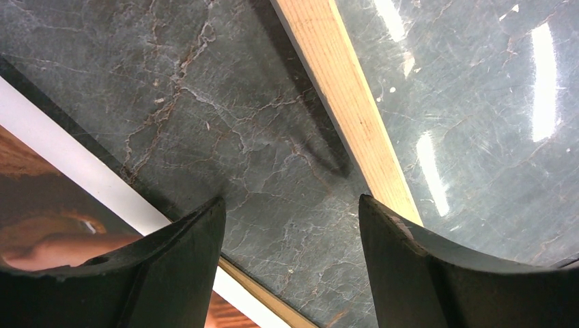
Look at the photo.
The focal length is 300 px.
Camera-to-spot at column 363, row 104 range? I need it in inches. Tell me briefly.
4.5 inches.
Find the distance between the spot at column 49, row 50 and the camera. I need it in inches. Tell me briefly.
4.2 inches, roughly.
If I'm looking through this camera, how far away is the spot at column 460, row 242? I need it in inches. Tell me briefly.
Close to 7.8 inches.
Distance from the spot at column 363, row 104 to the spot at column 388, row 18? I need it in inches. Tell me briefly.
Around 1.5 inches, point to point.
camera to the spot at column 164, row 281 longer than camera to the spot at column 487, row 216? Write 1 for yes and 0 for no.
0
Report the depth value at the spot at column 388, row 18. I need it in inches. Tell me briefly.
4.7 inches.
